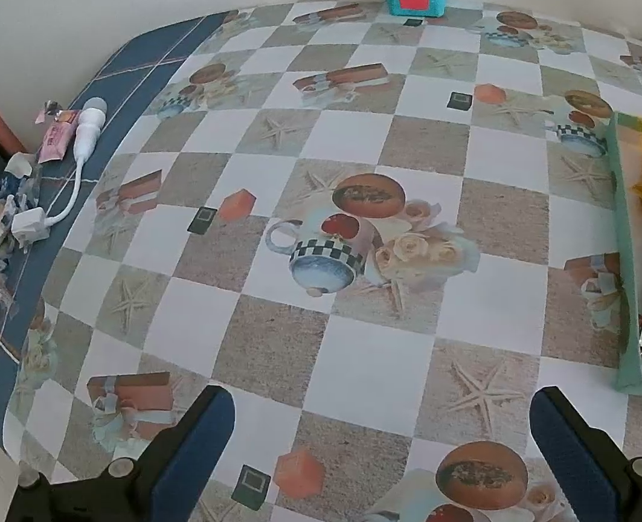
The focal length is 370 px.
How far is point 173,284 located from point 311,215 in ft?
0.392

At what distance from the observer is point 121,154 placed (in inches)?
14.91

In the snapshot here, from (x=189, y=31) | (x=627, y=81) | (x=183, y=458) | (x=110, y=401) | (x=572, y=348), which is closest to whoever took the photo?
(x=183, y=458)

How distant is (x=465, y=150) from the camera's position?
26.8cm

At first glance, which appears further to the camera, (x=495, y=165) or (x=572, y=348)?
(x=495, y=165)

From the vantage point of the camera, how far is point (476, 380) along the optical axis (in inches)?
7.53

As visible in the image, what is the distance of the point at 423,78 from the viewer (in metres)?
0.320

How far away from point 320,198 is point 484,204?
0.395ft

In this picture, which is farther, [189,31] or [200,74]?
[189,31]

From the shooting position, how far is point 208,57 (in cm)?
44.0

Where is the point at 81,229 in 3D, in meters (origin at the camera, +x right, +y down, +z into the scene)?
(-0.260, -0.038, 0.339)

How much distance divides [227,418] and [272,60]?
0.406 meters

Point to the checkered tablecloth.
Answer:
(285, 354)

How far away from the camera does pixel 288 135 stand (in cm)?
31.9

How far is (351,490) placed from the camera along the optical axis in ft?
0.585

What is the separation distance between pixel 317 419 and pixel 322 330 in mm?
55

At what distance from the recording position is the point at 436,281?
0.739 ft

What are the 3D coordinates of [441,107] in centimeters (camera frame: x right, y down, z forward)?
(10.2, -13.8, 29.6)
